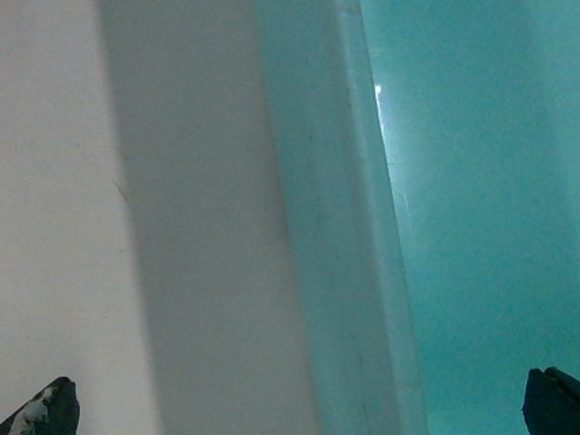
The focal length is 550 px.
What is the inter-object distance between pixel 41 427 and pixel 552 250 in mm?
160

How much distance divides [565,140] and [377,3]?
2.97 inches

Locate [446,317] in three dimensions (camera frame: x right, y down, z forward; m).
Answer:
(0.048, 0.031, 0.172)

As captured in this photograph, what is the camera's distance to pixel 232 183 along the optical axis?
0.576 ft

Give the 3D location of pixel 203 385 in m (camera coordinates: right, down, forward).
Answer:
(-0.027, 0.053, 0.167)

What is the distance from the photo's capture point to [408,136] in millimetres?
177

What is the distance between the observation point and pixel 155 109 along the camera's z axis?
17.5 cm

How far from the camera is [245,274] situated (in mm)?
177

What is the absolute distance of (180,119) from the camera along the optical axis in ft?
0.577

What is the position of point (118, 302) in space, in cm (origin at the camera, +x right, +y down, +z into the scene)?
(-5.0, 2.5, 15.5)

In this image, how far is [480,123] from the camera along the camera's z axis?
183 millimetres

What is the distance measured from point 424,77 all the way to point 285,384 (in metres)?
0.107

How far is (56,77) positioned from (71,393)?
0.111 meters

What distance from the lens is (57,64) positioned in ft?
0.554

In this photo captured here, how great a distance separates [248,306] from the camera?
17.7cm

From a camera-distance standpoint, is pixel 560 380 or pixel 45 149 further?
pixel 45 149

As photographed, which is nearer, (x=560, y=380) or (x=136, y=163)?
(x=560, y=380)

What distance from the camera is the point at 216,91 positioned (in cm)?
17.9

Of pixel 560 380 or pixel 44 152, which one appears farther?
pixel 44 152

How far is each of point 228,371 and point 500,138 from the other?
0.376ft
